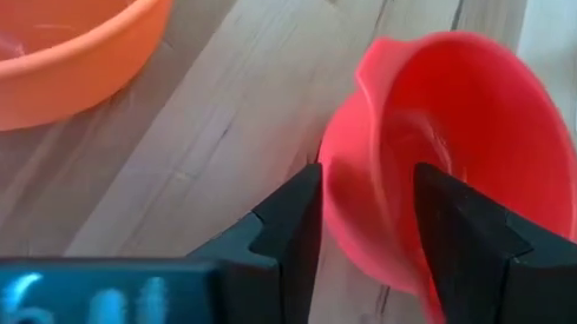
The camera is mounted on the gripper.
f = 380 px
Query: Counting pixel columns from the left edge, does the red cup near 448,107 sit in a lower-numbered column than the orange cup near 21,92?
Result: no
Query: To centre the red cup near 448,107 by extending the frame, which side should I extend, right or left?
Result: right
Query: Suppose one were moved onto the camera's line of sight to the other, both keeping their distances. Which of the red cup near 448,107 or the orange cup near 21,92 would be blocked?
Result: the red cup
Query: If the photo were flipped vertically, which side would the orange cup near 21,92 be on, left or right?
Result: left
